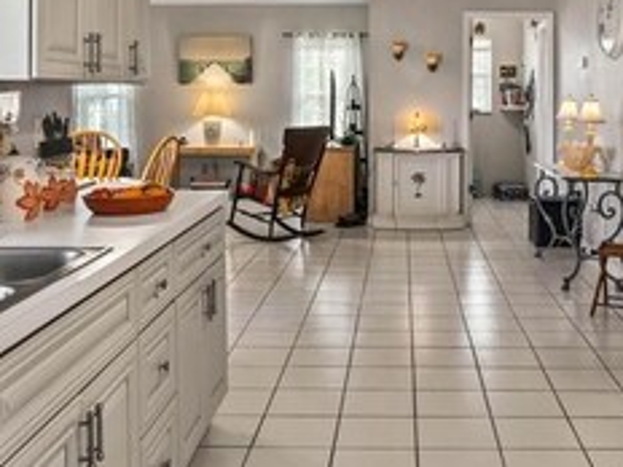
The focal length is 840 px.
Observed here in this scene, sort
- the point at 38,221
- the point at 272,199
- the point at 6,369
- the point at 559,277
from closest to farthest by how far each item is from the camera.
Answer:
the point at 6,369, the point at 38,221, the point at 559,277, the point at 272,199

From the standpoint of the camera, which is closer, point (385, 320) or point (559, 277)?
point (385, 320)

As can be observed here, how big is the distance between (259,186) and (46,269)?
5.46 meters

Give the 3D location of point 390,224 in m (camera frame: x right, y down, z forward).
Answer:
(0.74, -0.11, 7.66)

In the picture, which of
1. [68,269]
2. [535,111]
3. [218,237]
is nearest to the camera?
[68,269]

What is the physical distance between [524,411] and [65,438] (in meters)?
2.13

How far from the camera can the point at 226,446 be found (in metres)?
3.22

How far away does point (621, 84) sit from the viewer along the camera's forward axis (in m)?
5.22

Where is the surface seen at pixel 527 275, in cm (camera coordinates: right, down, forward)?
(152, 27, 586)

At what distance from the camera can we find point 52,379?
174 centimetres

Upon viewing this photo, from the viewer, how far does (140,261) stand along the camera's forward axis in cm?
227

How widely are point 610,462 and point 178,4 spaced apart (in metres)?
8.87

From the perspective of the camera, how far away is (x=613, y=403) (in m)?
3.51

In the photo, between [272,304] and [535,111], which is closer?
[272,304]

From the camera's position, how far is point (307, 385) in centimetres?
382

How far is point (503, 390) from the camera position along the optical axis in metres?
3.68

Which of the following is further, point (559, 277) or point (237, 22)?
point (237, 22)

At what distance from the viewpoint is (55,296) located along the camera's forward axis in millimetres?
1723

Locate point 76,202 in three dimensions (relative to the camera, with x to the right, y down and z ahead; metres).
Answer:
(-0.83, -0.13, 3.12)

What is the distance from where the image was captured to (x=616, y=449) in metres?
3.09

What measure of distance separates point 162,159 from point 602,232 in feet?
12.3

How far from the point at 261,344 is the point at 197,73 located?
6758 mm

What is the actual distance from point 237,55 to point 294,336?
659 cm
